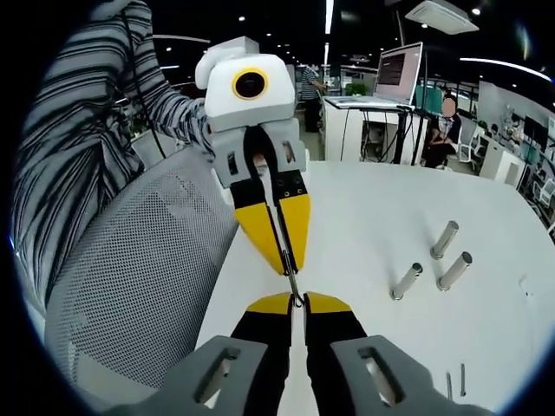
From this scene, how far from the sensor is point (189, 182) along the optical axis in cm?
26.0

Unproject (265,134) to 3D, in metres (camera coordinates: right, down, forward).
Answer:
(-0.020, -0.067, 0.148)

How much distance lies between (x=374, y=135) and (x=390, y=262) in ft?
8.518

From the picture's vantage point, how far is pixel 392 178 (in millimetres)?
402

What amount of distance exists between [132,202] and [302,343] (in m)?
0.267

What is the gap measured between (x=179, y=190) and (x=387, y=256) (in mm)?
323

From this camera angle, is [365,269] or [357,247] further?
[357,247]

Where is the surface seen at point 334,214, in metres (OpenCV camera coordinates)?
(0.079, 0.004, 0.315)

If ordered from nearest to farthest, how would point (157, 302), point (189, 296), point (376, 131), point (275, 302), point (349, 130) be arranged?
point (275, 302)
point (157, 302)
point (189, 296)
point (349, 130)
point (376, 131)

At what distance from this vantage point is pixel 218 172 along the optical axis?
12.7 centimetres

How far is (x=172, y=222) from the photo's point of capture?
0.221 m

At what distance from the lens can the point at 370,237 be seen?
267mm

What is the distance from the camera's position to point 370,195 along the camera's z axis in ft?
1.154

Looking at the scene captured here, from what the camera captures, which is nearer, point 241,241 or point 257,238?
point 257,238

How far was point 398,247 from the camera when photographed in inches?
9.57

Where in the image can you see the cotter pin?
(291, 275)

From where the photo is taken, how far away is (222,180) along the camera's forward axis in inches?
4.90

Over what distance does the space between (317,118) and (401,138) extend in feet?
9.574
